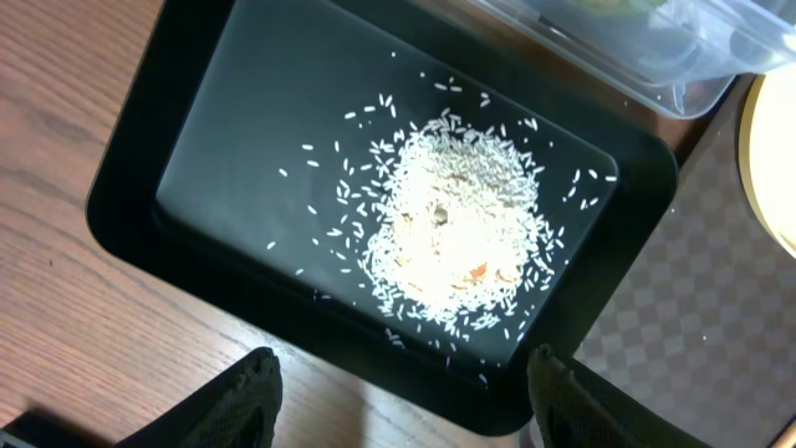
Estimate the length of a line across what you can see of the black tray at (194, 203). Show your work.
True span ≈ 27.5 cm
Opposite edges: (140, 68), (605, 300)
Span in the image = √((605 − 140)² + (300 − 68)²) = 520 px
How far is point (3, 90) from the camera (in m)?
0.245
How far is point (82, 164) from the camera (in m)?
0.252
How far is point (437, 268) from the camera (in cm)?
25.0
